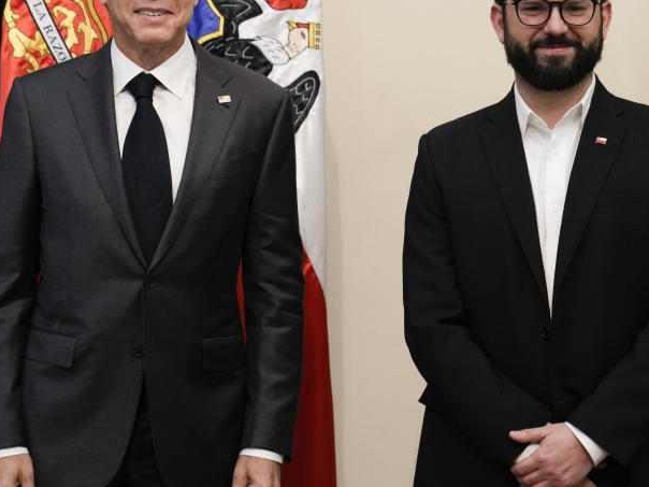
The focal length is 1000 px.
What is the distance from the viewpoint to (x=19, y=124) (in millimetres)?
1851

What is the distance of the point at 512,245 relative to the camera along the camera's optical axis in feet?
6.05

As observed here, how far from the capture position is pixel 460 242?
6.21ft

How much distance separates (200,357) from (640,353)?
2.60ft

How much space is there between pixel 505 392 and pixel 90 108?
0.92 m

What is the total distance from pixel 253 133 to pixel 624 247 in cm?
72

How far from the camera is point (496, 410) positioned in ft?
5.82

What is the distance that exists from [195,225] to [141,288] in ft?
0.49

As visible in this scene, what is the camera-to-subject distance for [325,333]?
2654 millimetres

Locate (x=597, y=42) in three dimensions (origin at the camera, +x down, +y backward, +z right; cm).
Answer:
(-38, -187, 52)

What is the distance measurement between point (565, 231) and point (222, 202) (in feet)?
2.06

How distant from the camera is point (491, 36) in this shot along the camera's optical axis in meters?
3.03

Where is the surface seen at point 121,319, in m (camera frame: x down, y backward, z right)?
(0.14, -1.81, -0.36)

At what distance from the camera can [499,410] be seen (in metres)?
1.77

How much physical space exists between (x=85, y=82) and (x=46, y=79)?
8cm

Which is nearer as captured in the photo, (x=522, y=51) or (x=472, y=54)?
(x=522, y=51)

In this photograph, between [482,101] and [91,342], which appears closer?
[91,342]

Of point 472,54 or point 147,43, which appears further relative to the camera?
point 472,54

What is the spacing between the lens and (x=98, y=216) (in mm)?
1797

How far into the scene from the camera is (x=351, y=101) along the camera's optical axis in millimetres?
3063

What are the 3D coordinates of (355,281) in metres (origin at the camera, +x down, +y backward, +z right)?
(0.12, -3.11, 0.10)
